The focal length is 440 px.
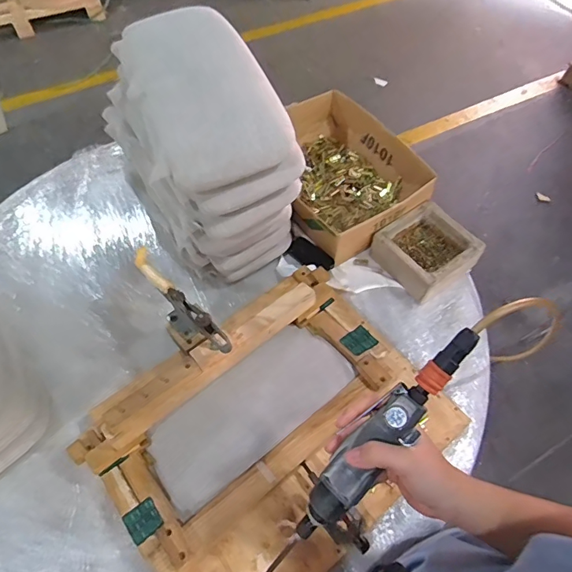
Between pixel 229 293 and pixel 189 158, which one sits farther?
pixel 229 293

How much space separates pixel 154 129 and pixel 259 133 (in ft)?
0.56

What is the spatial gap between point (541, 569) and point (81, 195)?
3.758ft

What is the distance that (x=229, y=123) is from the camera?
65.6 centimetres

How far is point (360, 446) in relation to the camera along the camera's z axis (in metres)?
0.45

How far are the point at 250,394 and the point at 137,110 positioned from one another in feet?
1.71

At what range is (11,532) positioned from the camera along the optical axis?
71.5 centimetres

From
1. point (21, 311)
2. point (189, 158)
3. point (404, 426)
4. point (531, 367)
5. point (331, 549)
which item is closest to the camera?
point (404, 426)

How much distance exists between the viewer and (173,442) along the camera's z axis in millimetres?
735

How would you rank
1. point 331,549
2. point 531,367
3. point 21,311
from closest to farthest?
1. point 331,549
2. point 21,311
3. point 531,367

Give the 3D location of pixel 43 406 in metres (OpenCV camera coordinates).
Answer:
(-0.423, 0.210, 0.771)

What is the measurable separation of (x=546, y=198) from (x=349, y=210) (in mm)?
1462

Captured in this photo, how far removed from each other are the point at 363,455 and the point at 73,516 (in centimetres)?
55.8

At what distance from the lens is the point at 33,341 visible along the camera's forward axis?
86.1 cm

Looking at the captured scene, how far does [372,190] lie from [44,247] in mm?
777

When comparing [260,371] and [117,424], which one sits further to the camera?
[260,371]

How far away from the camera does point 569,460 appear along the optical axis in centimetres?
154.1

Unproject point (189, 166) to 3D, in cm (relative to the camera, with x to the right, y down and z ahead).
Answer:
(-13.6, -16.9, 62.4)

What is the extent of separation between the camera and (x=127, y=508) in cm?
67.5

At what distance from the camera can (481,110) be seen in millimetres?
2562

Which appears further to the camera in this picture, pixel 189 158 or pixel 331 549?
pixel 331 549

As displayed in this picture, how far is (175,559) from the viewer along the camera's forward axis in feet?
2.03

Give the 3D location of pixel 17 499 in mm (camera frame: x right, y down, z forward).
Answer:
(-450, 358, 742)
